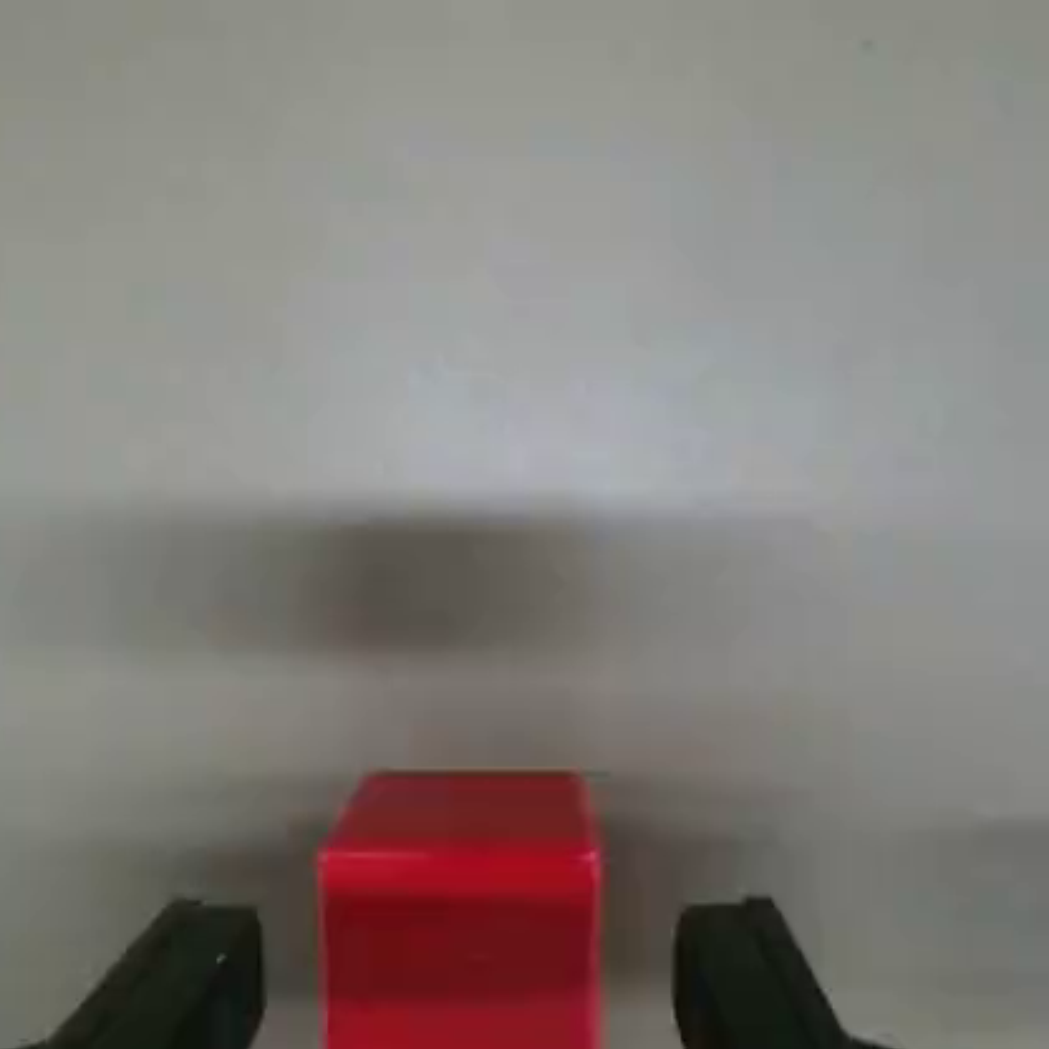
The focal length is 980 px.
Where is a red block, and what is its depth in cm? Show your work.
Pixel: (457, 939)
Opposite edges: (318, 940), (598, 940)
Apparent size = 598 - 318 = 280 px
Physical size ~ 4.9 cm
Distance = focal length * physical size / apparent size = 980 * 4.9 / 280 = 17.1 cm
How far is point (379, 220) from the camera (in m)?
0.20
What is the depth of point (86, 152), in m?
0.20
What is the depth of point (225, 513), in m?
0.21
